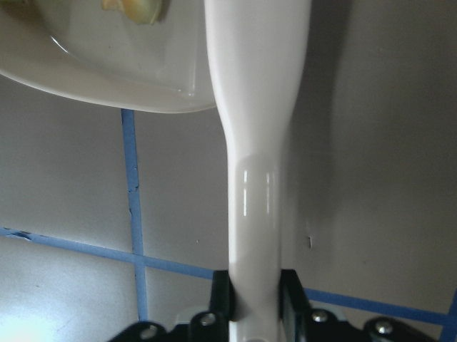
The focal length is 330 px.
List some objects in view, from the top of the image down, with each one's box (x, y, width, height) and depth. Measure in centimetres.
1. white plate: [0, 0, 215, 113]; 22.1 cm
2. blue tape: [121, 109, 27, 212]; 23.2 cm
3. blue tape: [0, 227, 136, 36]; 28.1 cm
4. blue tape: [144, 256, 69, 23]; 27.0 cm
5. blue tape: [305, 289, 152, 37]; 23.1 cm

